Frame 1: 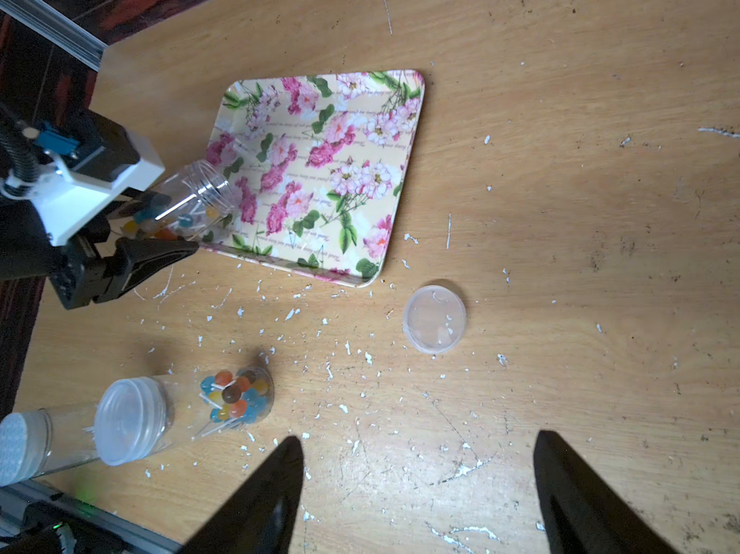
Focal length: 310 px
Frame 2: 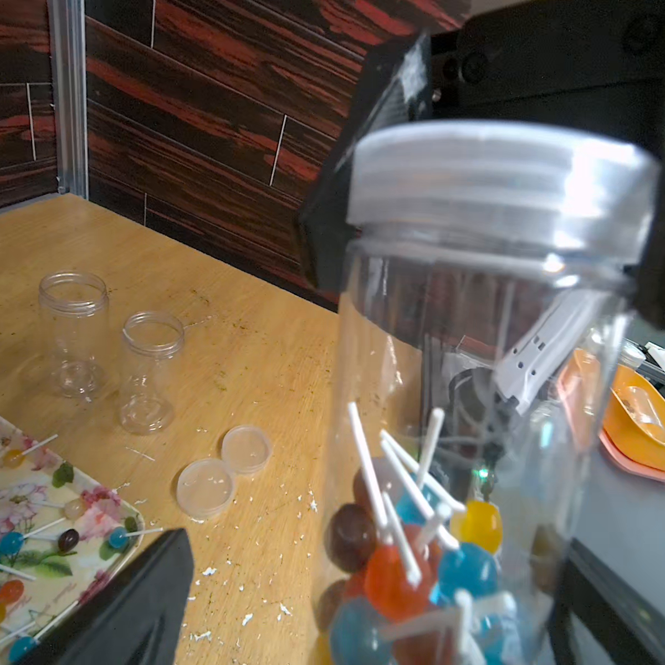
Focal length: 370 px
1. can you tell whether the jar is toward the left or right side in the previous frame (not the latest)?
left
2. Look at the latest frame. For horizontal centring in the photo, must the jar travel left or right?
right
